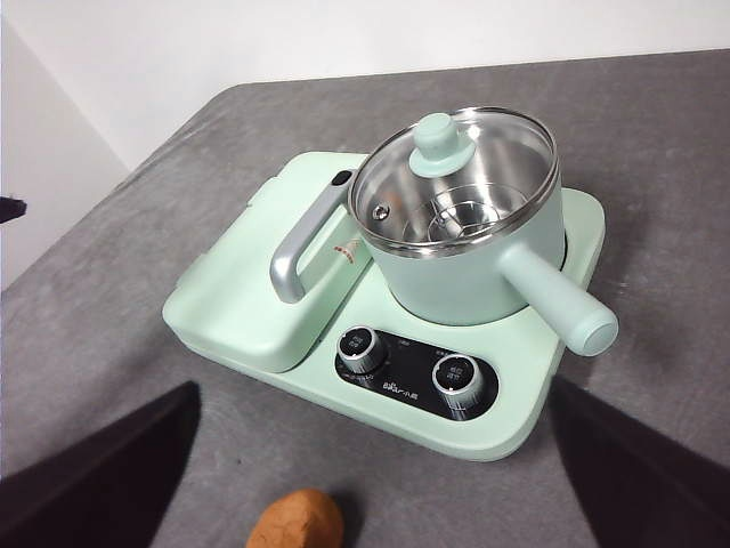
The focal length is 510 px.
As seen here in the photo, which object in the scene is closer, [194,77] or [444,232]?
[444,232]

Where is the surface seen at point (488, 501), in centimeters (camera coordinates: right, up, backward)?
(8.0, -16.1, -36.2)

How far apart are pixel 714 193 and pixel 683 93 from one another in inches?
6.71

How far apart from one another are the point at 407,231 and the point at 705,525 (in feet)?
1.08

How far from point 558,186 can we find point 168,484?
12.57 inches

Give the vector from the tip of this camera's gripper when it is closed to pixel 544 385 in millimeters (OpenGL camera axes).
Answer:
(115, -47, -228)

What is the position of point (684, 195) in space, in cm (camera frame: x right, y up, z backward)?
(29.0, 7.1, -48.2)

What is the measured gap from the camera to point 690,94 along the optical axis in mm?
573

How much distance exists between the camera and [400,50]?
833 millimetres

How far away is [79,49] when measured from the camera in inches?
49.52

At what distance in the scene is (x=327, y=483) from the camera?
412 mm

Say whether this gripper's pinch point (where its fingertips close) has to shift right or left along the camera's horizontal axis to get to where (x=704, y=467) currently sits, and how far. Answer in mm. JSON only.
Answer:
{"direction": "right", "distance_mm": 51}

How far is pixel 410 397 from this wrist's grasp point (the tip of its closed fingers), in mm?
260

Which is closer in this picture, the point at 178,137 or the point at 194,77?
the point at 178,137

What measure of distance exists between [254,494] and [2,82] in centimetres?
135.0

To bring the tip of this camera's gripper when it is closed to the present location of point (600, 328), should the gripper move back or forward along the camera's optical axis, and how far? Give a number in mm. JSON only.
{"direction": "forward", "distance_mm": 164}

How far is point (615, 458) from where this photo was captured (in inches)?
3.67

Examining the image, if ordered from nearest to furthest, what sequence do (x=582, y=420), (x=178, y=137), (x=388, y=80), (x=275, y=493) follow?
(x=582, y=420) < (x=275, y=493) < (x=388, y=80) < (x=178, y=137)

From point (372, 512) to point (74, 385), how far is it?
1.338 ft

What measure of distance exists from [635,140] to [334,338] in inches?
15.29

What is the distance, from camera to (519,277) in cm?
33.7

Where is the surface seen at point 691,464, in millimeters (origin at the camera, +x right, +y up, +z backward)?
(51, -31, -83)

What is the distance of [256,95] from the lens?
1001 millimetres

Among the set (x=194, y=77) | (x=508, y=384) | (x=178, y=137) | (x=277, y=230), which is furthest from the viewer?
(x=194, y=77)

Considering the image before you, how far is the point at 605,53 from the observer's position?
2.236 ft

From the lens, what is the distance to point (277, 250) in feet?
1.42
